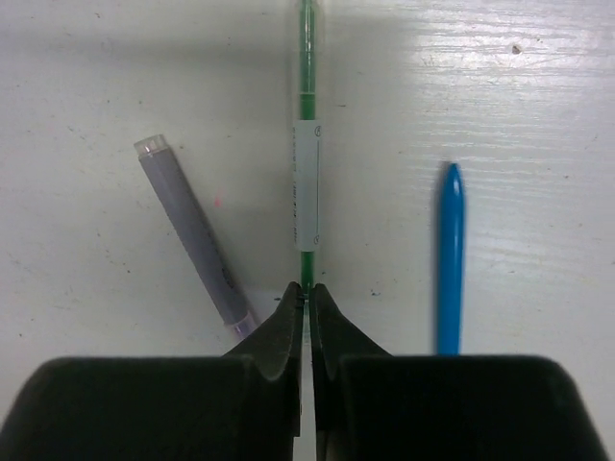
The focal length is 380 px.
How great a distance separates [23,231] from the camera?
167 millimetres

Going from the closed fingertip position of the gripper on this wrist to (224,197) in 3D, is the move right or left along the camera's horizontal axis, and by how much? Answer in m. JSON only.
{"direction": "left", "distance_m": 0.032}

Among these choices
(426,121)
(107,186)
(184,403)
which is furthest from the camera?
(107,186)

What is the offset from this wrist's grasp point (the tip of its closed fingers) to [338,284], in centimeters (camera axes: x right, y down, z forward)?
(1.3, -0.2, 0.7)

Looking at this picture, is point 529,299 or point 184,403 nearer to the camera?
point 184,403

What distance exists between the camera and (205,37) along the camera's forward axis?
12.6cm

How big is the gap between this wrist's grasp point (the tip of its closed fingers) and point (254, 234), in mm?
31

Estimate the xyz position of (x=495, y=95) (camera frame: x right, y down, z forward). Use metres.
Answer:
(0.059, -0.045, 0.121)

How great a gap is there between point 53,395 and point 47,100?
149 mm

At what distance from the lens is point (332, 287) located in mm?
157

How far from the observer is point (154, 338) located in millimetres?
181

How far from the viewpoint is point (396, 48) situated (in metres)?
0.120

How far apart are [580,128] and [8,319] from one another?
0.262 meters

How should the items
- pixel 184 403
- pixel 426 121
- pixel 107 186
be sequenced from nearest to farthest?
pixel 184 403 → pixel 426 121 → pixel 107 186

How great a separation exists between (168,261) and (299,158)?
0.246 ft

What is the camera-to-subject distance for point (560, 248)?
0.138 metres

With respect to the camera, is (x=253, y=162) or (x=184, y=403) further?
(x=253, y=162)

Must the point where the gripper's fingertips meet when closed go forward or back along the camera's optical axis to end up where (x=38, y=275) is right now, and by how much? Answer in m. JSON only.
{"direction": "forward", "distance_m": 0.026}

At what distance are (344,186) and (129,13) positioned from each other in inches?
3.70

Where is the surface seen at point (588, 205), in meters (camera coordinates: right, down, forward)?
(0.097, -0.010, 0.130)

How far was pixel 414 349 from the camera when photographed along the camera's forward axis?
0.163 meters

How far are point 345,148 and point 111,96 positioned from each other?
0.288 ft

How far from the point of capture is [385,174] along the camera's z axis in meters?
0.136

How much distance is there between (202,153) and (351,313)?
88 mm

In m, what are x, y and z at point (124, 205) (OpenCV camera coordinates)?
(-0.077, -0.012, 0.155)

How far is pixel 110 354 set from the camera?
0.620ft

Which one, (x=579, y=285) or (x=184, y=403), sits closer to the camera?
(x=184, y=403)
